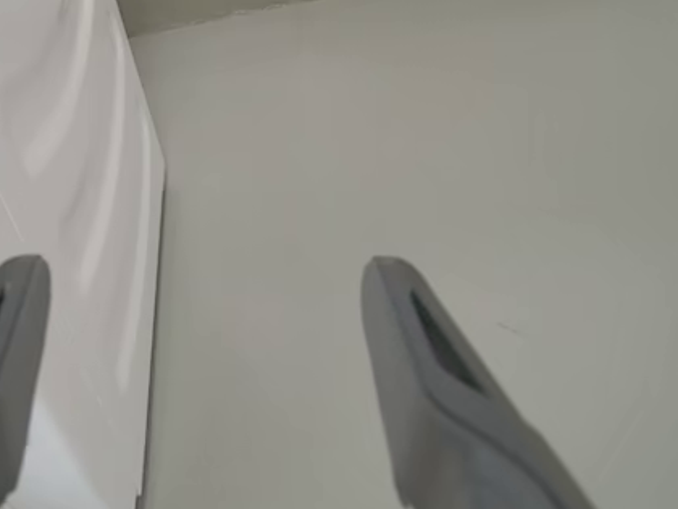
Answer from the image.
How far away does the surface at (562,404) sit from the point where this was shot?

It's roughly 580 millimetres from the lens.

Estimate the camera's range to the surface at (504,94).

Roughly 830 millimetres from the viewpoint.

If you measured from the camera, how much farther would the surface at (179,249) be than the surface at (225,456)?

by 148 millimetres

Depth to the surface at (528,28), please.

It's about 911 millimetres away.

